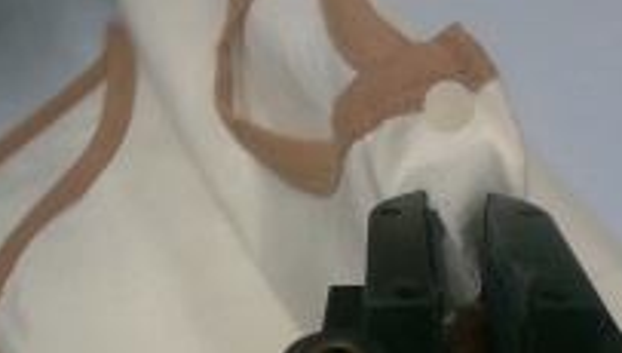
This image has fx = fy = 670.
Q1. Is the surface at column 620, row 339 in front of the fabric at column 445, row 179, as seen from the camera? Reply YES or NO.
A1. YES

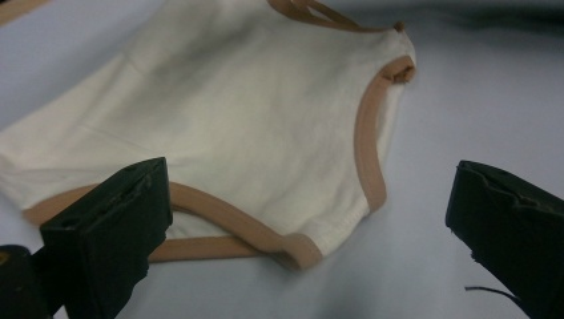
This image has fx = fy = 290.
Q2. Is the garment at column 233, row 120 in front of the surface at column 322, row 201, as seen from the camera? Reply YES or NO.
A2. NO

